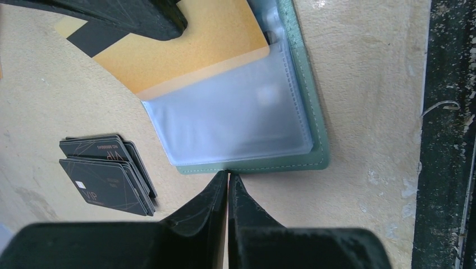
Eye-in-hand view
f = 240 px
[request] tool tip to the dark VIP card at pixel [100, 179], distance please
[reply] Roughly 5.1 in
